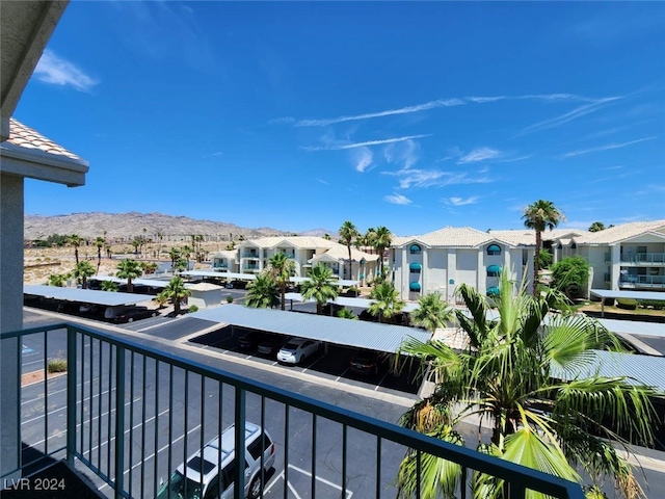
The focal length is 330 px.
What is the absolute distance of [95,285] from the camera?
42.7 metres

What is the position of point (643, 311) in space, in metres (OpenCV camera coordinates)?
(29.31, 5.82, 30.69)

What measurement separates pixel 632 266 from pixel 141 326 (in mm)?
47107

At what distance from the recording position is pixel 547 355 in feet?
17.0

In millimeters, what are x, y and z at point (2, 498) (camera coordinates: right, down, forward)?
(-2980, 2248, 2943)

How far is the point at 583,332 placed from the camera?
5.01 m

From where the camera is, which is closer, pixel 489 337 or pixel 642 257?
pixel 489 337

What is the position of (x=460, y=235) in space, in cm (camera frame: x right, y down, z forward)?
(1513, -165, 3841)

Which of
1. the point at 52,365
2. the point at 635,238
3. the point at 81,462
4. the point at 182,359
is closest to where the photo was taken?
the point at 182,359

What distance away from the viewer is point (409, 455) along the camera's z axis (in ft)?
12.3

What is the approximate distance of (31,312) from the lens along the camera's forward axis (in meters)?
31.6

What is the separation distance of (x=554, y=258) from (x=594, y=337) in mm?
55886

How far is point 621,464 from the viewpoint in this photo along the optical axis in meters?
4.52

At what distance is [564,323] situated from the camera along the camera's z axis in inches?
208

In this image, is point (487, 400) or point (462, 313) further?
point (462, 313)

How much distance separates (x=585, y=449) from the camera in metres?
4.52

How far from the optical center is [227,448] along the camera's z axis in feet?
27.0

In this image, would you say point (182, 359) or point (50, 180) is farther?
point (50, 180)

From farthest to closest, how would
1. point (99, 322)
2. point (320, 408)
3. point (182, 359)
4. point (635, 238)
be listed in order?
point (635, 238)
point (99, 322)
point (182, 359)
point (320, 408)

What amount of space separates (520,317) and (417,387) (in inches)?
480

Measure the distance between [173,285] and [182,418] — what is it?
20075mm

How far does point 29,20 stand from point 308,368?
18.2 meters

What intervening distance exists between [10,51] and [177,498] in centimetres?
829
